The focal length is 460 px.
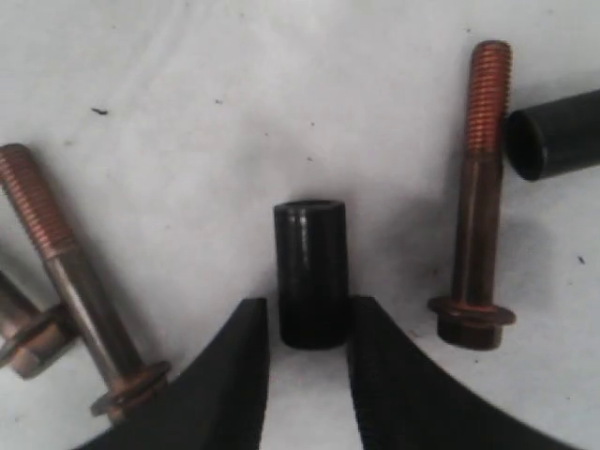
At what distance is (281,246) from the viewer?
110 millimetres

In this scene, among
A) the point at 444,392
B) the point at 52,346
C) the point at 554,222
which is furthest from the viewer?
the point at 554,222

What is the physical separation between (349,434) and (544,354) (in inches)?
2.31

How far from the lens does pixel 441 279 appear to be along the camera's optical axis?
12.6 centimetres

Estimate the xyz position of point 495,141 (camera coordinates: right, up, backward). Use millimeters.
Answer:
(47, 15, -112)

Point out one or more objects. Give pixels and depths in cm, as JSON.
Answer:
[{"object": "copper-coloured bolt", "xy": [479, 187], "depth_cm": 11.3}]

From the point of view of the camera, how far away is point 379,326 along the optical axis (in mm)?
97

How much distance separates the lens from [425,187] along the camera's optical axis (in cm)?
12.5

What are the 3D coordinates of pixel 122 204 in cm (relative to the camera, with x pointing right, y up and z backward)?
(-4.6, 0.0, -12.1)

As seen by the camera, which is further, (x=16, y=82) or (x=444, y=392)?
(x=16, y=82)

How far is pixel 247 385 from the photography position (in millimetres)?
88

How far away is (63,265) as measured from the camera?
4.32 inches

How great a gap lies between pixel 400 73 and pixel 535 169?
41 millimetres

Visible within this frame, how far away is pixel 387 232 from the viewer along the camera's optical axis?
4.93 inches

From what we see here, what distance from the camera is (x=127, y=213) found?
0.397ft

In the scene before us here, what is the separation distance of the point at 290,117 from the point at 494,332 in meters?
0.07

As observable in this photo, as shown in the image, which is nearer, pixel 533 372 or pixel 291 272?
pixel 291 272

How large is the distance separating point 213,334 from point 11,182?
0.202 ft
